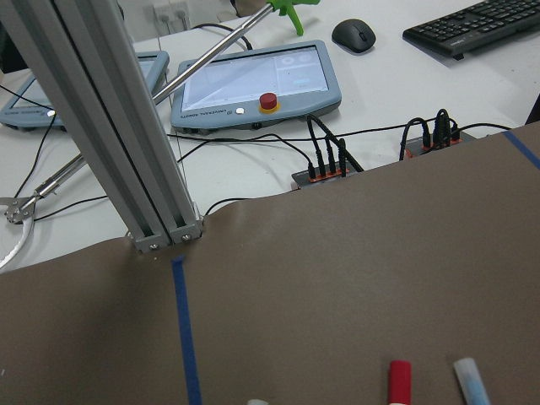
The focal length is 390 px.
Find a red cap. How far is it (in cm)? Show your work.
Position in the image: (400, 369)
Edges: (389, 382), (410, 382)
Span in the image = 410 − 389 = 21 px
Real span ≈ 1.5 cm
Depth = focal length × real span ÷ span in the image = 390 × 1.5 ÷ 21 = 27.9 cm
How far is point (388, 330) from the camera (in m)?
0.326
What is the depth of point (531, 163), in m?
0.426
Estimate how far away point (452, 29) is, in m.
0.772
